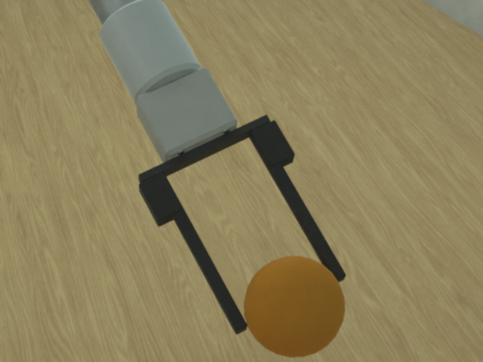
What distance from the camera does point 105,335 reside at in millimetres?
2397

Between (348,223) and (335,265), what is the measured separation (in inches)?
80.62

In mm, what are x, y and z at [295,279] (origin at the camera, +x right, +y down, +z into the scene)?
(34, 62, 732)

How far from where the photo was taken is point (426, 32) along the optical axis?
3.821 meters

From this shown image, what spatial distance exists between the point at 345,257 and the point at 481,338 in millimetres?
386

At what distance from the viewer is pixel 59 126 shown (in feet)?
10.376

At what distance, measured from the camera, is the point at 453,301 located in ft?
8.375

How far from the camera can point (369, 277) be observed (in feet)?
8.588

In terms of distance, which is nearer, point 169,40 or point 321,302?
point 321,302

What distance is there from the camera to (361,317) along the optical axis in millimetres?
2487

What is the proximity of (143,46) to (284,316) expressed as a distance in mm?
210

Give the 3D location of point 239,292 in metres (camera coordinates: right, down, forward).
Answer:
(-0.004, 0.242, 2.547)

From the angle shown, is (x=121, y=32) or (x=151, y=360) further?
(x=151, y=360)

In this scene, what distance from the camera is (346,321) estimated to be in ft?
8.115

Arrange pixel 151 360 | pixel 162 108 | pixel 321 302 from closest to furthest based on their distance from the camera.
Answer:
1. pixel 321 302
2. pixel 162 108
3. pixel 151 360

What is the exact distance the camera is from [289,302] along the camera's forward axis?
2.382 feet

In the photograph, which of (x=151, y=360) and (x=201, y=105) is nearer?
(x=201, y=105)

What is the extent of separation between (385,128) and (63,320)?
3.898ft

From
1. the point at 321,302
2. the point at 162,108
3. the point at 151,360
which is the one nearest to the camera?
the point at 321,302

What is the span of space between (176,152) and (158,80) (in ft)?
0.168

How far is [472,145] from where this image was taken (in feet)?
10.406

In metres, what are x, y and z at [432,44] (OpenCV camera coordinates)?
(0.611, -0.438, 3.744)

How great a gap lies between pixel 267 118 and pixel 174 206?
0.296ft
